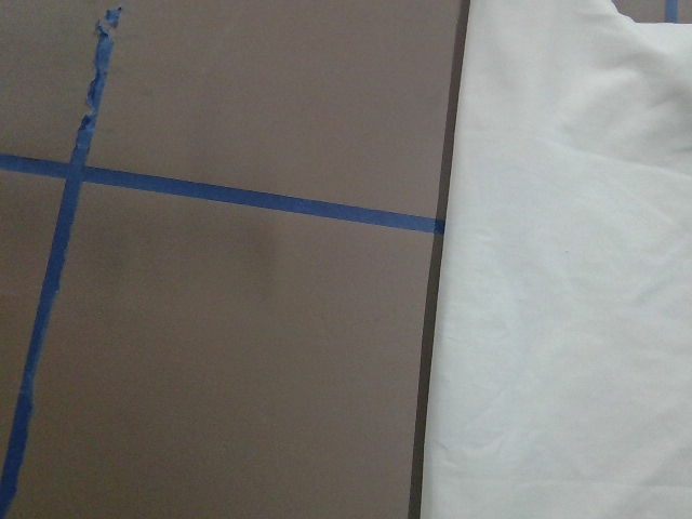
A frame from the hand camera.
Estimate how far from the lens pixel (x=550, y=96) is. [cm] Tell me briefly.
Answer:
Somewhere near 35.7 cm.
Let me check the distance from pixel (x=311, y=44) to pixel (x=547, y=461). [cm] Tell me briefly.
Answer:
My estimate is 31.5 cm.
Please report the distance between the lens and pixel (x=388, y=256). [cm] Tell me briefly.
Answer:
Somewhere near 32.9 cm.
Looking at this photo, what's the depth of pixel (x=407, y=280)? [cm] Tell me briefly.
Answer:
Somewhere near 32.9 cm.
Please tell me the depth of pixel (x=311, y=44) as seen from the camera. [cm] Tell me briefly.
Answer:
34.3 cm from the camera.
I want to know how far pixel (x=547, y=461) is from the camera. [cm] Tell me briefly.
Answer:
I'd say 31.9 cm.
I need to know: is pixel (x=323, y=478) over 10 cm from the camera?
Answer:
Yes
